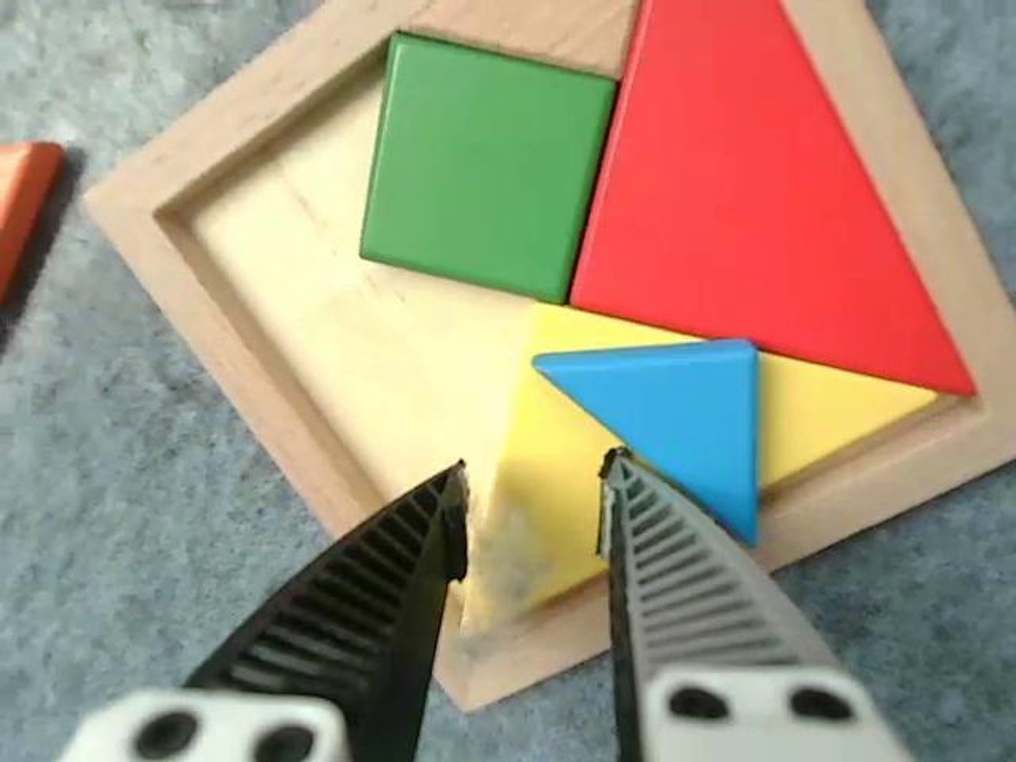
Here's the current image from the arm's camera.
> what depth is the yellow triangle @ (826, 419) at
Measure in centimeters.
11.9 cm or so.
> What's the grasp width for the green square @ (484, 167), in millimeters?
35 mm, roughly.
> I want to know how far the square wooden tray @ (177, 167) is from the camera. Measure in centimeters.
It's about 11.9 cm away.
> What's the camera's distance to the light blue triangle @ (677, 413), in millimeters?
115 mm or so.
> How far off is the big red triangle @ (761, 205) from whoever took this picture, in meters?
Estimated at 0.110 m.
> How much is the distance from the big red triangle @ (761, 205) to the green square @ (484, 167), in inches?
Best guess: 1.7 in.
